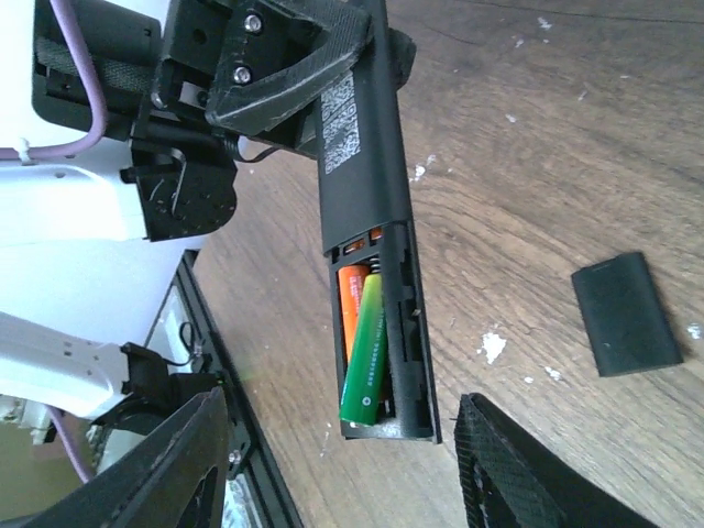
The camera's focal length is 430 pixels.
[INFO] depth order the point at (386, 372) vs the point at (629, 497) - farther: The point at (629, 497)
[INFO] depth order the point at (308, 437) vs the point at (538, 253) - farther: The point at (308, 437)
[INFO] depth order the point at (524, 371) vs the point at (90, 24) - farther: The point at (524, 371)
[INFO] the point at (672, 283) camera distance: 223 mm
